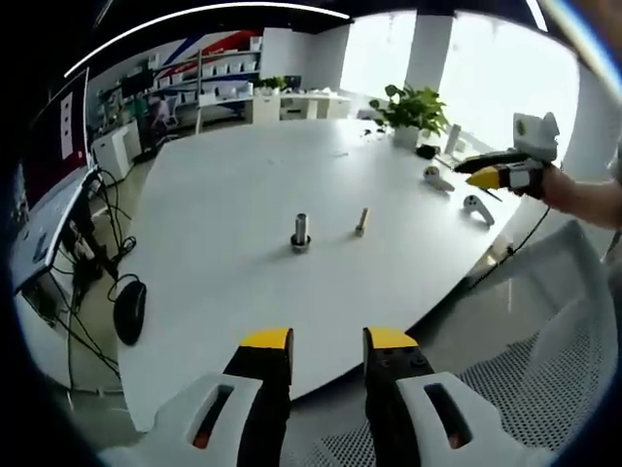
- distance from camera to the threaded stud at pixel [300, 232]? Use cm.
- 32.4 cm.
- how far away is the white table at pixel [243, 292] from the camera in this shot
Use cm.
- 28.0 cm or so.
- Depth reading at the spot at [465, 219]? Use cm.
- Roughly 50.9 cm from the viewpoint.
- The smaller brass-toned pin at pixel [362, 224] nearer to the lens than the spot at [395, 75]? Reply YES or NO.
- YES.
- What's the distance from my viewpoint to the spot at [362, 91]? Use cm.
- Roughly 310.0 cm.
- I want to know how far the spot at [184, 266] is from the camera. Use cm.
- I'd estimate 29.2 cm.
